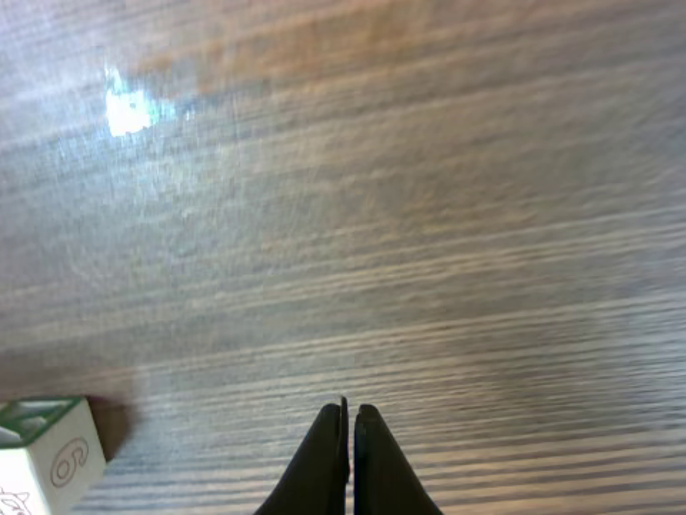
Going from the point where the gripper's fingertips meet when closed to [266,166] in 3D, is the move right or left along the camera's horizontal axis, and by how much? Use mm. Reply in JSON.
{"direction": "left", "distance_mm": 24}

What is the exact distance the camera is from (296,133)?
0.132m

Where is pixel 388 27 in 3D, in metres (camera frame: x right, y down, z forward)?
(0.012, -0.061, 0.122)

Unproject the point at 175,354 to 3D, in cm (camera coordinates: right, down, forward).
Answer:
(-5.7, 3.3, 15.7)

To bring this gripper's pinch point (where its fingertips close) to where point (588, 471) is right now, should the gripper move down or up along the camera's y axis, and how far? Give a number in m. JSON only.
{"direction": "down", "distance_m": 0.036}

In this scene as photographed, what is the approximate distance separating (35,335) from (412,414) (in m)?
0.133

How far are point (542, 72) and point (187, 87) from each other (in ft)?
0.320

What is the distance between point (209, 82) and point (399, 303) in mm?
85

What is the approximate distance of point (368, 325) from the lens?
146 mm

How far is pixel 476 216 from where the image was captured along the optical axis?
132 mm

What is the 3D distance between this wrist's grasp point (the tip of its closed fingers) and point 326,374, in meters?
0.058

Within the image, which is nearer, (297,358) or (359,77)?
(359,77)

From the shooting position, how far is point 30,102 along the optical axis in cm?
14.0

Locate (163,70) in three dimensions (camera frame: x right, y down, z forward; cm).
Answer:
(-5.1, -5.3, 13.2)

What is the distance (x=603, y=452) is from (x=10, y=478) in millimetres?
186

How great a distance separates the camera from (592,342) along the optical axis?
5.44 inches

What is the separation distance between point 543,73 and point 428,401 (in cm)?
10.3

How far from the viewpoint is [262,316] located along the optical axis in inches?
5.89

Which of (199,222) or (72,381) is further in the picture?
(72,381)

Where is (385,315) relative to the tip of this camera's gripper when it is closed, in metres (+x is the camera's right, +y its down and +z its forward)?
(0.012, -0.017, 0.049)

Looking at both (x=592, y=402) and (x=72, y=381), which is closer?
(x=592, y=402)

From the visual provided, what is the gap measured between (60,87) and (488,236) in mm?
133

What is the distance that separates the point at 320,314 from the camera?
0.147m

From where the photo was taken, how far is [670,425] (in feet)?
0.467

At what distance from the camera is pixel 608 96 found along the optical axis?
0.120m
